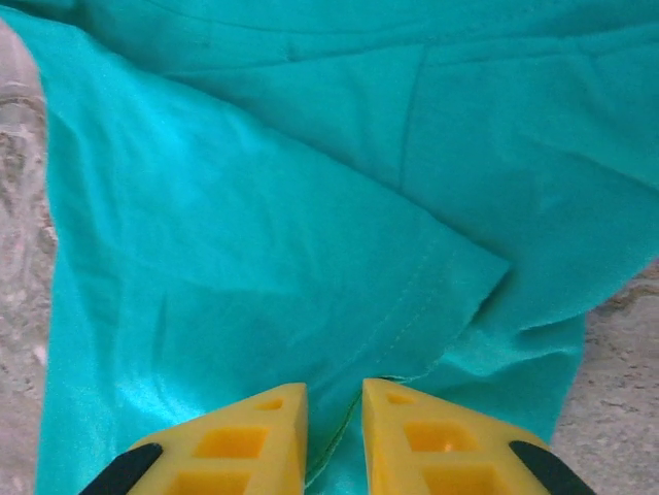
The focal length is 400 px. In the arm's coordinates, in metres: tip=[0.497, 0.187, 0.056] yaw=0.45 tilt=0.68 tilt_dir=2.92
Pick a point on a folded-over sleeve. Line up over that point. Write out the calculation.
Folded-over sleeve: at (257, 238)
Spot straight below the gripper: (382, 368)
Offset right in the picture ≈ -0.044 m
Offset up in the picture ≈ 0.038 m
Picture right, in the arm's axes = (cos(yaw), sin(yaw)) = (cos(0.45), sin(0.45)) = (0.900, 0.435)
Picture up, in the arm's axes = (-sin(yaw), cos(yaw)) = (-0.435, 0.900)
Move = offset right × picture right + offset up × picture up = -0.044 × (0.900, 0.435) + 0.038 × (-0.435, 0.900) = (-0.056, 0.015) m
New position = tip + move = (0.497, 0.187) + (-0.056, 0.015) = (0.441, 0.202) m
Length of the move = √((-0.056)² + 0.015²) = 0.058 m
Already lined up (within 0.02 m)? 0.058 ≥ 0.02, so no
